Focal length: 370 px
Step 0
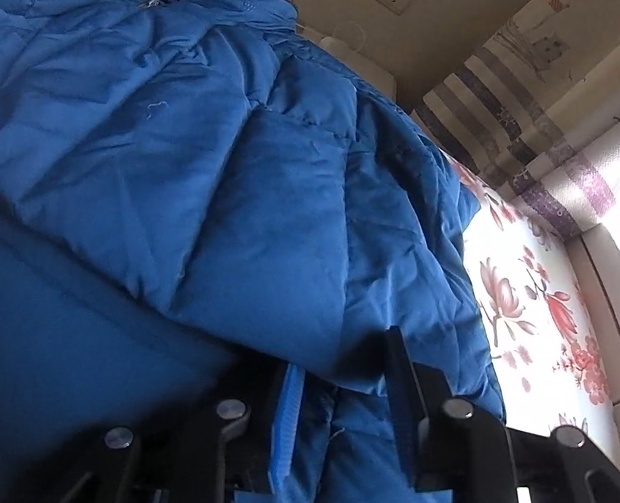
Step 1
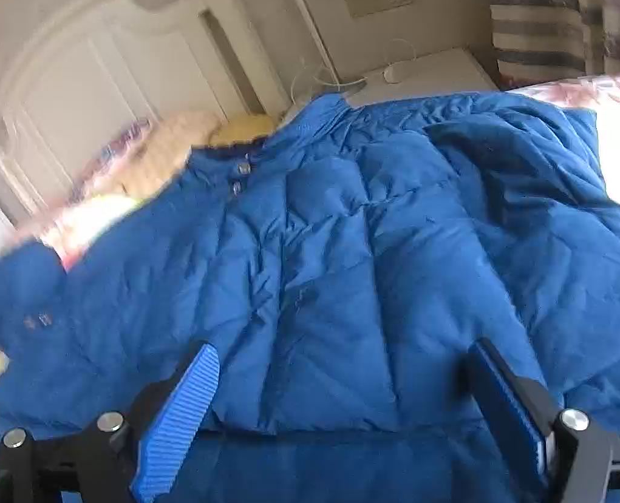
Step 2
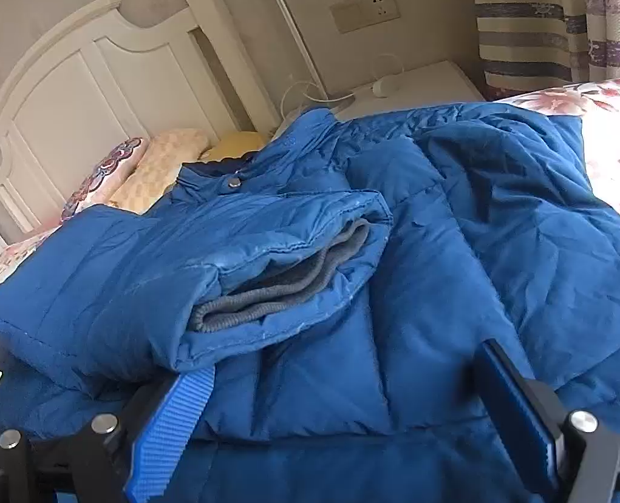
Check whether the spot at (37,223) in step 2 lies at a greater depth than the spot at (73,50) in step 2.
Yes
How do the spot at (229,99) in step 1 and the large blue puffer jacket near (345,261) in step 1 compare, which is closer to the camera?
The large blue puffer jacket near (345,261) in step 1
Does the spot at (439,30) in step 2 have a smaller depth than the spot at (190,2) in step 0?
No
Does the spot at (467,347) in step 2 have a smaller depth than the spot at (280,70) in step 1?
Yes
